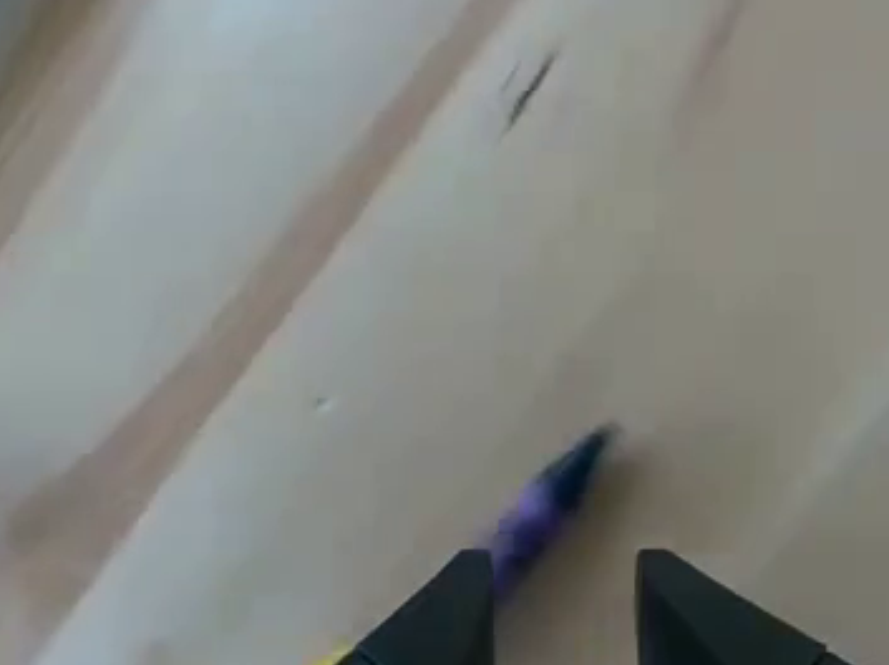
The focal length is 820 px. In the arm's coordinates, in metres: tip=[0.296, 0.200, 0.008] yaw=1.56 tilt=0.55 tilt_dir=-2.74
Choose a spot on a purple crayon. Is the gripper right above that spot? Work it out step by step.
Purple crayon: at (550, 502)
Spot straight below the gripper: (592, 590)
Gap right in the image ≈ -0.005 m
Gap up in the image ≈ 0.014 m
Image right, in the arm's axes = (cos(yaw), sin(yaw)) = (cos(1.56), sin(1.56)) = (0.011, 1.000)
Image up, in the arm's axes = (-sin(yaw), cos(yaw)) = (-1.000, 0.011)
Move = gap right × image right + gap up × image up = -0.005 × (0.011, 1.000) + 0.014 × (-1.000, 0.011) = (-0.014, -0.005) m
New position = tip + move = (0.296, 0.200) + (-0.014, -0.005) = (0.282, 0.195) m
Distance to move = √((-0.014)² + (-0.005)²) = 0.015 m
Lined up (within 0.02 m)? 0.015 < 0.02, so yes
